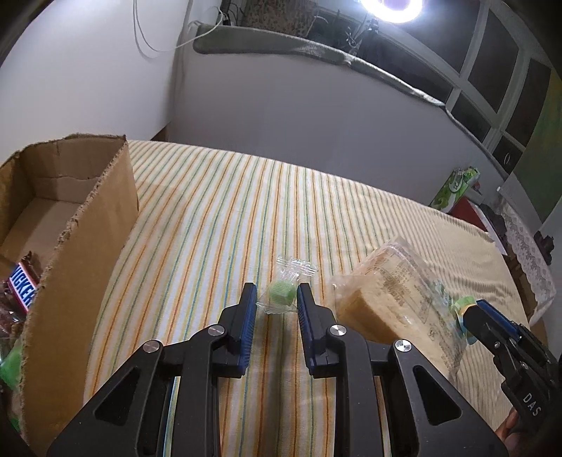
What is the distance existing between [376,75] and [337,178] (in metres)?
0.49

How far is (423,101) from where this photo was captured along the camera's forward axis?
0.48m

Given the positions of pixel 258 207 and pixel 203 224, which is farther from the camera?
pixel 258 207

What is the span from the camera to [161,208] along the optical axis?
0.15m

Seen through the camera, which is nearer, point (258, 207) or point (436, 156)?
point (258, 207)

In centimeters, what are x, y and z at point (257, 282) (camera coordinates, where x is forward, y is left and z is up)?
(13.6, 1.2, -3.1)

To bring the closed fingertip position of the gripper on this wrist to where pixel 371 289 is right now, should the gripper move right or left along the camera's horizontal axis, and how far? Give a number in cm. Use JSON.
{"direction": "right", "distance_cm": 5.2}

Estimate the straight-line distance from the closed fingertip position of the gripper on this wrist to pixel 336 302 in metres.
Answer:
0.04

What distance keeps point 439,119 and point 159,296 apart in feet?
2.87

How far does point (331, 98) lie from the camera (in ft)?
1.71

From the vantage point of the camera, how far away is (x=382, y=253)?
0.13 meters

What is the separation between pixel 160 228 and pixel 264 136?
56.3 cm

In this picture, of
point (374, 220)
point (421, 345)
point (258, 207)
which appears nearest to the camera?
point (421, 345)

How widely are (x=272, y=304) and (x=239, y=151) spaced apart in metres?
0.63

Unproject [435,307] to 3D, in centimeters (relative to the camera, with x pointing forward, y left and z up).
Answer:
(10.8, -10.4, -4.8)

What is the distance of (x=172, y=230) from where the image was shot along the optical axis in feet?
0.47

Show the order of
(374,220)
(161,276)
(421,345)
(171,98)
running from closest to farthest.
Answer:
(421,345) → (161,276) → (374,220) → (171,98)

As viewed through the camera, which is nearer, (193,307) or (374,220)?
(193,307)

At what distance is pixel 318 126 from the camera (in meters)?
0.59

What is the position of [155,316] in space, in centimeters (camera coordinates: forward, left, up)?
(10.2, 6.9, -4.6)

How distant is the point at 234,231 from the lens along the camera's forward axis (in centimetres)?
15.7

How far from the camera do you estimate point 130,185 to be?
0.377ft

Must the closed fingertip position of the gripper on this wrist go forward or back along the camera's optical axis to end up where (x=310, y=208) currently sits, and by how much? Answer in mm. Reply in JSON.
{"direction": "forward", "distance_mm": 66}

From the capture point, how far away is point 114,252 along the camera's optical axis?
4.21 inches

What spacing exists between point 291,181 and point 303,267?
0.333 ft

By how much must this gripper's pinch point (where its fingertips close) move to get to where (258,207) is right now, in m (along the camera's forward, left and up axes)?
(0.049, 0.015, 0.056)

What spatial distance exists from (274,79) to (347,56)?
0.719 ft
